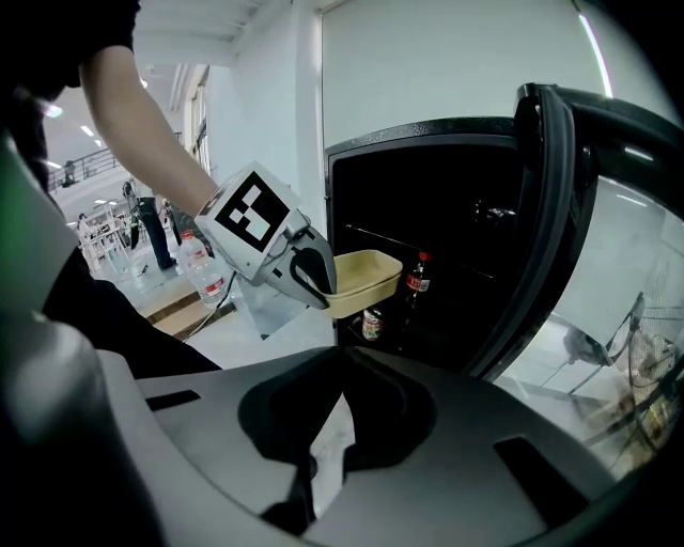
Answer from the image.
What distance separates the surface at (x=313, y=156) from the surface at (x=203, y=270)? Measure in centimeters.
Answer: About 126.2 centimeters
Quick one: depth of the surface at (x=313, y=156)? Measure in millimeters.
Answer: About 1028 millimeters
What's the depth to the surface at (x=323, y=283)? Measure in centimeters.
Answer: About 23.3 centimeters
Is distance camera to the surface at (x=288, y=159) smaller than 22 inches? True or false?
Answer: False
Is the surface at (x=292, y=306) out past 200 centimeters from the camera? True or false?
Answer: False
